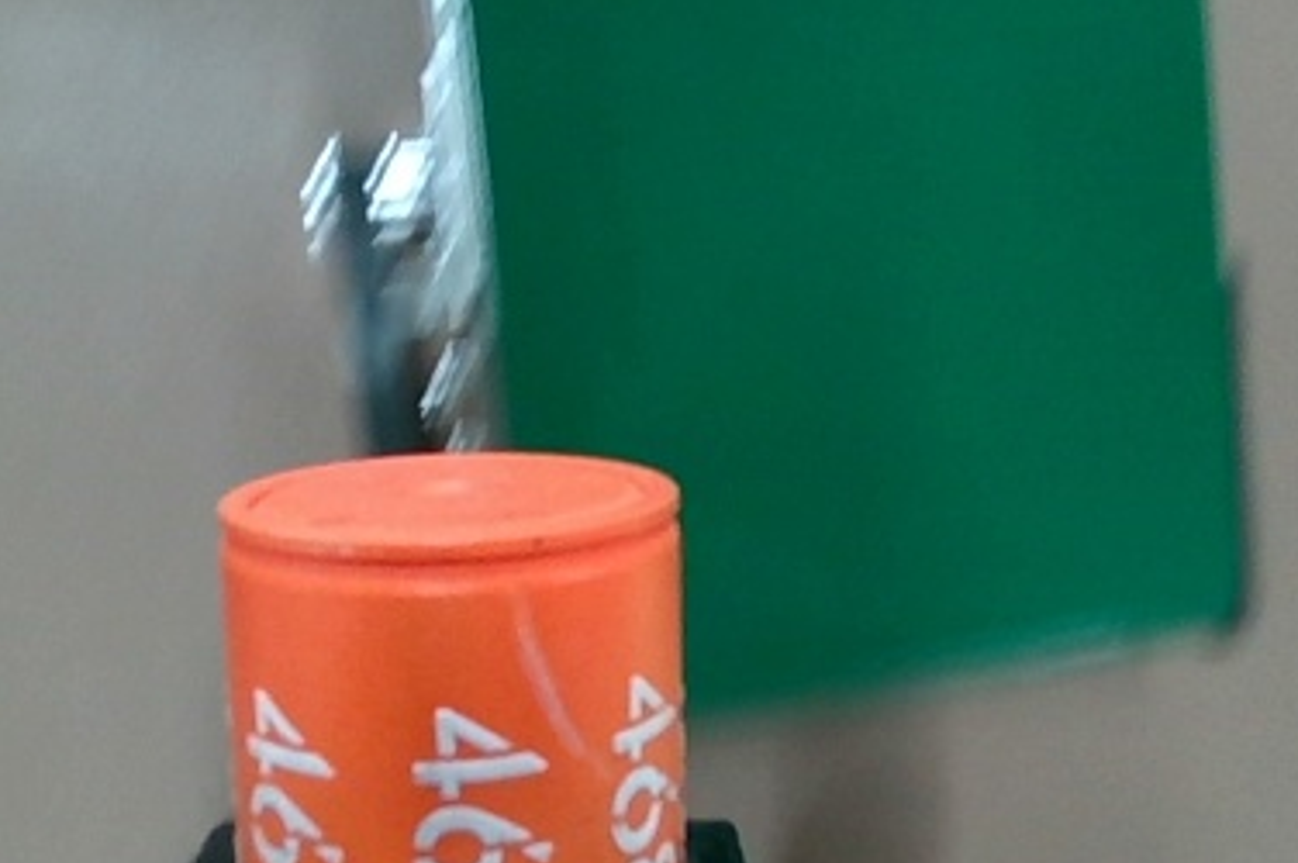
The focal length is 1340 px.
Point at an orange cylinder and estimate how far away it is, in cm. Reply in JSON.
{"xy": [453, 623], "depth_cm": 11.0}
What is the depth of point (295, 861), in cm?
11.8
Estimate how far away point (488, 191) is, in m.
0.243
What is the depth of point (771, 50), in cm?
24.9
